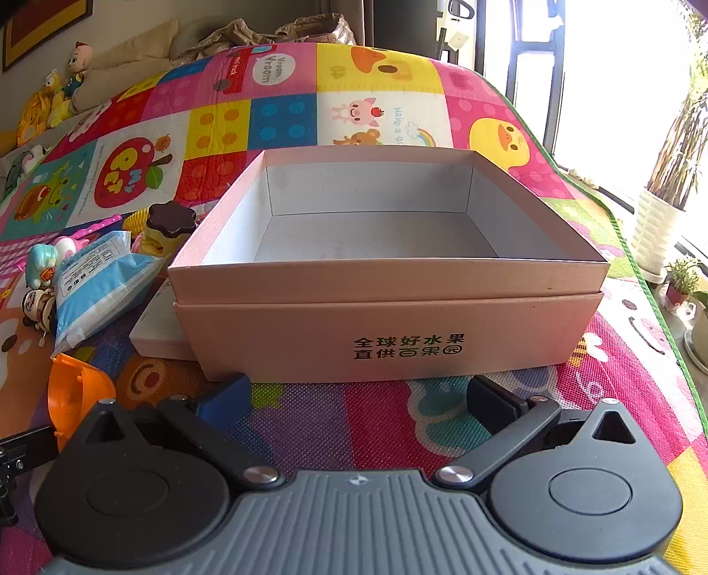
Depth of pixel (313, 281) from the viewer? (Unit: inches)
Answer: 4.2 inches
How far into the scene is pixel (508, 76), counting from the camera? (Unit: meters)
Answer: 2.387 meters
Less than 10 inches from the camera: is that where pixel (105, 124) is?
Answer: no
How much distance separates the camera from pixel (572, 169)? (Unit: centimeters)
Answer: 189.6 centimeters
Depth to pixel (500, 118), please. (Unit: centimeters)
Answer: 46.1 centimeters
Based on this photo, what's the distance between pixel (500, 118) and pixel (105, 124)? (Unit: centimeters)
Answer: 70.6 centimeters
